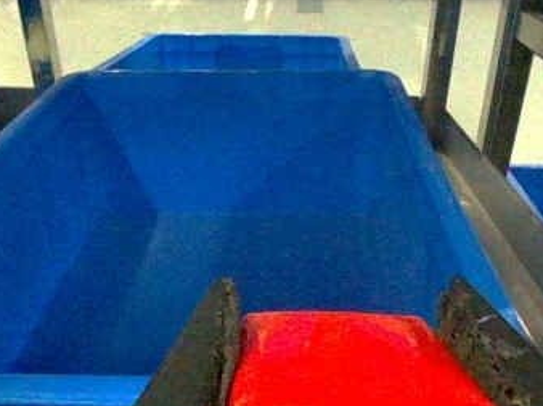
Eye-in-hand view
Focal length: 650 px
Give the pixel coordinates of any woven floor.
I don't see any woven floor in this image.
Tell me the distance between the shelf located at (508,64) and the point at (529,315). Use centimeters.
~49.7 cm
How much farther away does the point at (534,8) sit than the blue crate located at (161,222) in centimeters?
by 23.8 cm
